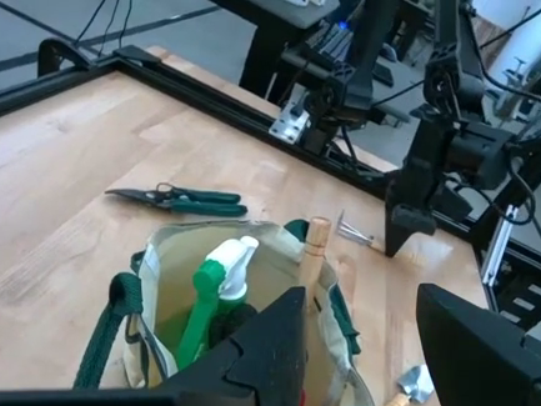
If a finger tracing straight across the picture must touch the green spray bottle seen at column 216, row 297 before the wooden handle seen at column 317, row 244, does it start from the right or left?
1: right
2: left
2

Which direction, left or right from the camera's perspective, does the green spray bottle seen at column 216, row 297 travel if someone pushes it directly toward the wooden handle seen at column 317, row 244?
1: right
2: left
1

